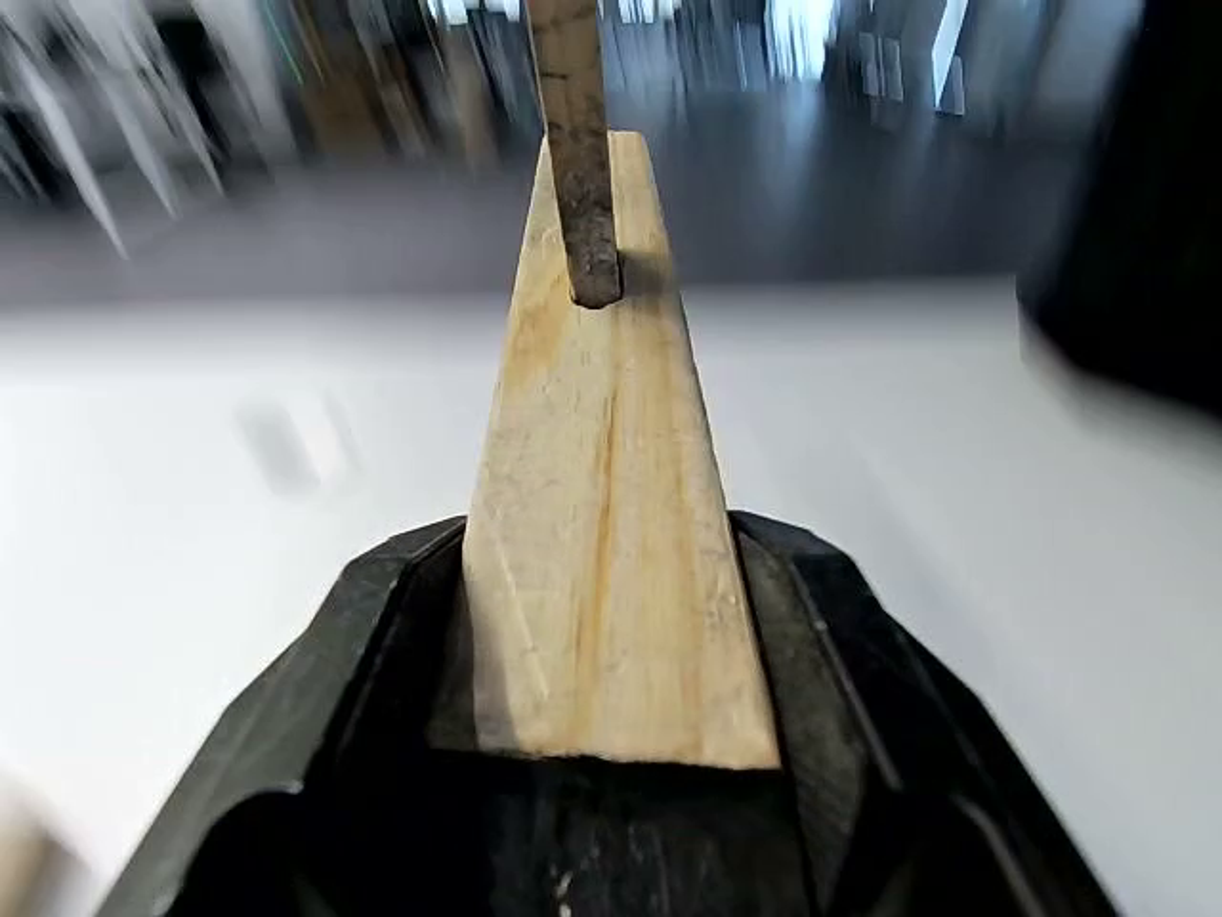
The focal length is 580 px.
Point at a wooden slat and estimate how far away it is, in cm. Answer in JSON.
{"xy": [613, 635], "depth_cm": 7.4}
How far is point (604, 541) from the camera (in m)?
0.083
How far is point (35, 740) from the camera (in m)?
0.208
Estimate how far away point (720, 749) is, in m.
0.066
